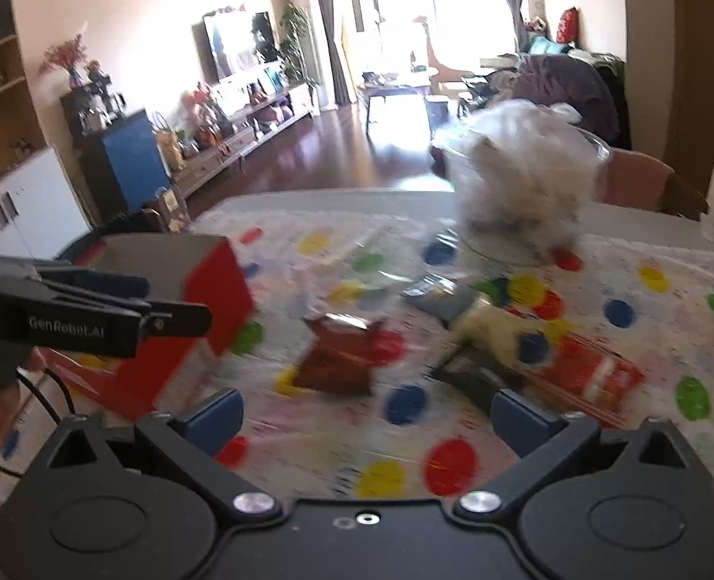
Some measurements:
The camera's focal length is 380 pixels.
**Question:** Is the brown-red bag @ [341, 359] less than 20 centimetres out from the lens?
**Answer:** No

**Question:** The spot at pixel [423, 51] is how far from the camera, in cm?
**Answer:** 380.8 centimetres

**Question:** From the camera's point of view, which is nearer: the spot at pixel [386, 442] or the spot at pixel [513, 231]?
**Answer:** The spot at pixel [386, 442]

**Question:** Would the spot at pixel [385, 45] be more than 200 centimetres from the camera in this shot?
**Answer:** Yes

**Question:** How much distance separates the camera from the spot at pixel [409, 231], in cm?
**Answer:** 56.2 centimetres

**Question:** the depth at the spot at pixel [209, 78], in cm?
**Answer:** 295.8 centimetres

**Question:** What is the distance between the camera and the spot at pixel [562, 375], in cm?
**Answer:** 28.8 centimetres

